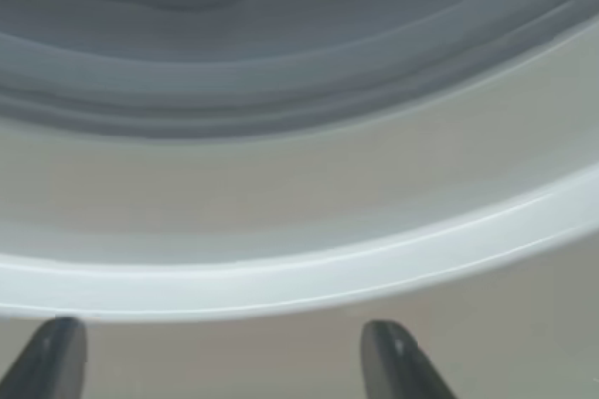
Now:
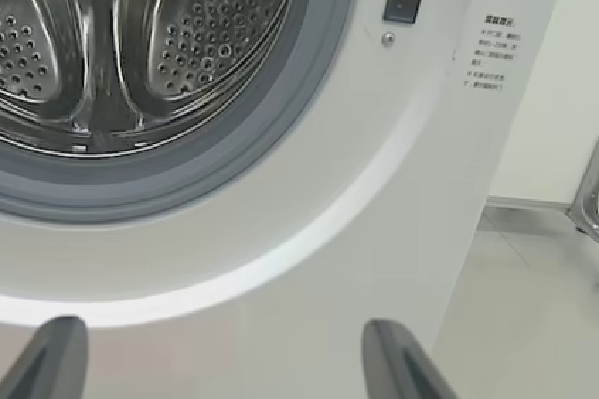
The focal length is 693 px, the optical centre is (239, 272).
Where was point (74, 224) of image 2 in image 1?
[185, 125]
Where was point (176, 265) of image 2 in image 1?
[392, 189]
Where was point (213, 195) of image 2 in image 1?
[491, 48]
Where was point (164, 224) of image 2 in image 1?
[375, 112]
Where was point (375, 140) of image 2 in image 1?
out of view
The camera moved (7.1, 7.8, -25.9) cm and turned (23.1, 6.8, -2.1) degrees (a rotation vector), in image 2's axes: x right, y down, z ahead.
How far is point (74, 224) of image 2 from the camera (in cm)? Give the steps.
Match in image 1: (185, 125)
Lens distortion: small
Corrected for the turn = (185, 125) rotated by (-23.1, -6.8, 2.1) degrees = (101, 405)
Disparity in y = 405 − 224 = 181 px
Pixels from centre = 405 − 272 = 133 px
Depth = (focal length × move down − pixels from centre × move ahead) ÷ disparity = (693 × 7.8 − 133 × (-25.9)) ÷ 181 = (5405.4 − (-3444.7)) ÷ 181 = 8850.1 ÷ 181 = 48.9 cm
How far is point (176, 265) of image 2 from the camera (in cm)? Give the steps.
Match in image 1: (392, 189)
Lens distortion: small
Corrected for the turn = (392, 189) rotated by (-23.1, -6.8, 2.1) degrees = (308, 478)
Disparity in y = 478 − 265 = 213 px
Pixels from centre = 478 − 272 = 206 px
Depth = (focal length × move down − pixels from centre × move ahead) ÷ disparity = (693 × 7.8 − 206 × (-25.9)) ÷ 213 = (5405.4 − (-5335.4)) ÷ 213 = 10740.8 ÷ 213 = 50.4 cm
